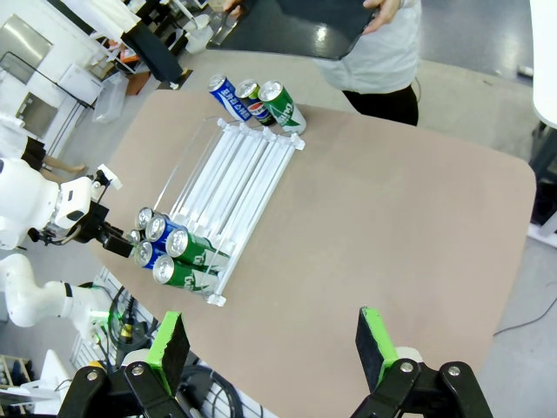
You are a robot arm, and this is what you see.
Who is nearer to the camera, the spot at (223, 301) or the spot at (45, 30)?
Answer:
spot at (223, 301)
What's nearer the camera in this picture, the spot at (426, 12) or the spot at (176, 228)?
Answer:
spot at (176, 228)
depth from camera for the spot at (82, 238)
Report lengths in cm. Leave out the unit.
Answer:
49.7
